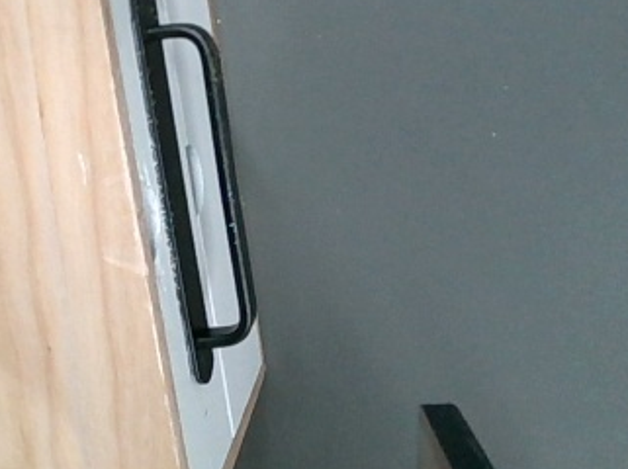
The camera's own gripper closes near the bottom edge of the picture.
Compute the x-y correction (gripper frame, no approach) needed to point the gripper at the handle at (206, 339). 1.2 cm to the left / 4.4 cm down
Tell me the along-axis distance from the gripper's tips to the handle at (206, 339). 22.3 cm
